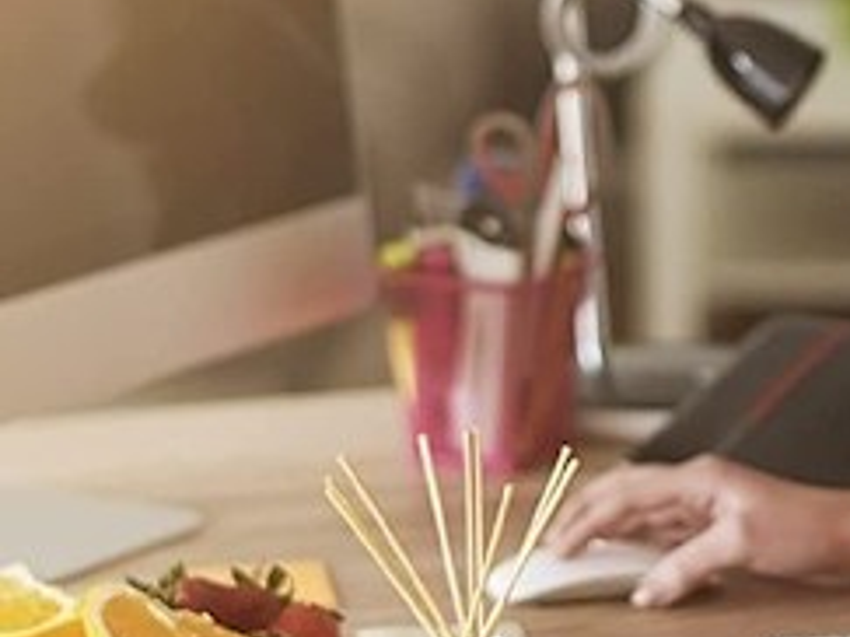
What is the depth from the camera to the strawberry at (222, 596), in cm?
220.4
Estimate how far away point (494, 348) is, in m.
2.61
